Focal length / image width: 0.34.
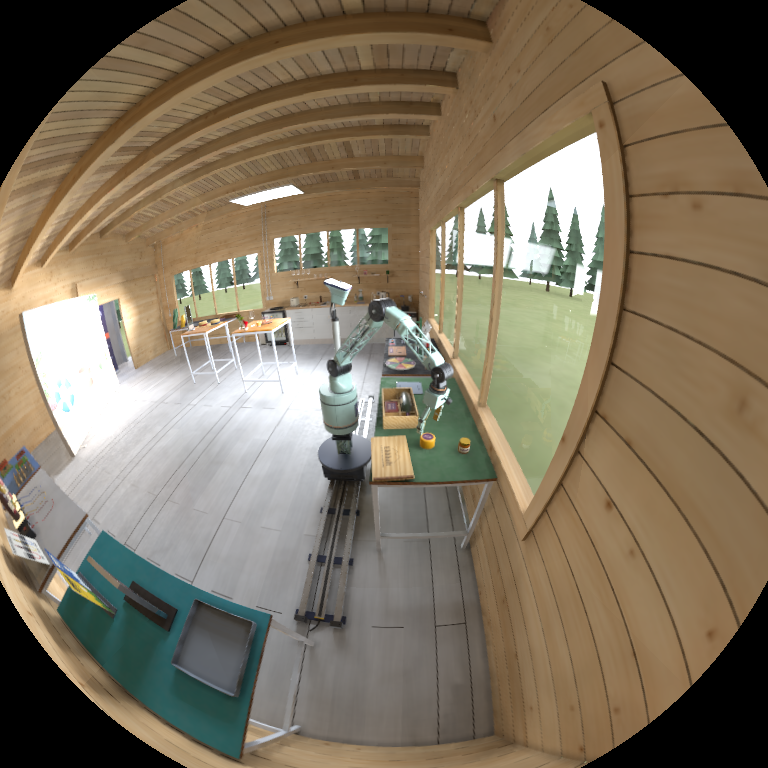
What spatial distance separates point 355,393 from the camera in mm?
1927

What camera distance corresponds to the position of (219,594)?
3.647 ft

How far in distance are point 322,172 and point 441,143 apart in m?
2.67

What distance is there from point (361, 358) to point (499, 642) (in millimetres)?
4666

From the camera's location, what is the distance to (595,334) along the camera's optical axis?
20.88 inches

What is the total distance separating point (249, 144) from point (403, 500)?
206.55 inches

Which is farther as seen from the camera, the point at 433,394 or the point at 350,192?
the point at 350,192

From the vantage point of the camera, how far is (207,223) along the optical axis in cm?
485.4

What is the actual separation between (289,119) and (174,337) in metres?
7.41

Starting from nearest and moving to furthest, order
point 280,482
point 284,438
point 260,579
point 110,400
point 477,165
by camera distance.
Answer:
point 477,165
point 260,579
point 280,482
point 284,438
point 110,400

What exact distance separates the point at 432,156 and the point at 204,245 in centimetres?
608.0

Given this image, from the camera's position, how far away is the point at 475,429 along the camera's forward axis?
5.161 feet

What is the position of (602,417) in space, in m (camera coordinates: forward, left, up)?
(0.525, -0.591, -0.091)

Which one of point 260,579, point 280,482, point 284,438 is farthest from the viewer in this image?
point 284,438

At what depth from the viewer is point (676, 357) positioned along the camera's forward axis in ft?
0.90

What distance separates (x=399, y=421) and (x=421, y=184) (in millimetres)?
4955

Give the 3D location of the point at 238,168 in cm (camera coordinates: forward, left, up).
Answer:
(311.8, 271.9, 402.6)

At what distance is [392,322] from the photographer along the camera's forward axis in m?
1.29

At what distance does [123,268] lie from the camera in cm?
402.6

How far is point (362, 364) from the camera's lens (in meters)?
4.67

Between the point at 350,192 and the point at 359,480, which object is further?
the point at 350,192

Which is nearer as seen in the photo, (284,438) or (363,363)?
(284,438)

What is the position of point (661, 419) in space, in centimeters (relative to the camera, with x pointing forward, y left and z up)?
(31.5, -57.9, -7.4)
